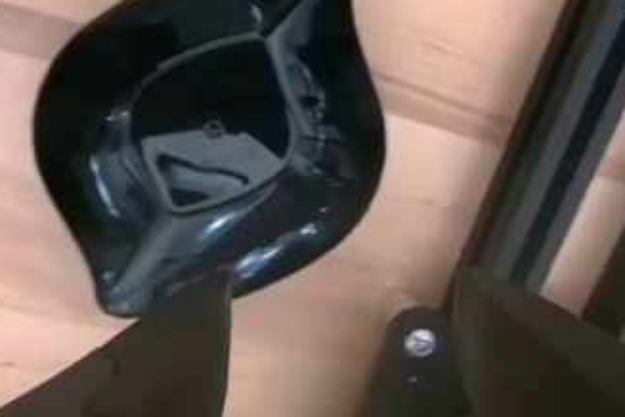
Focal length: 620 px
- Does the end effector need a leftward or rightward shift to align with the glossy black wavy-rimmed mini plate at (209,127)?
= left
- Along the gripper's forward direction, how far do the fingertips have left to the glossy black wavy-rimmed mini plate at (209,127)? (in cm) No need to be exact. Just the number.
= 6
